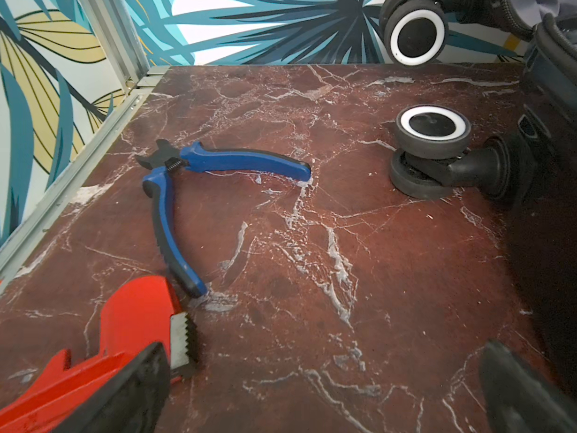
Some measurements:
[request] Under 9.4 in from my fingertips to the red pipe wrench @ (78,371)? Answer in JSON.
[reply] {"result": true}
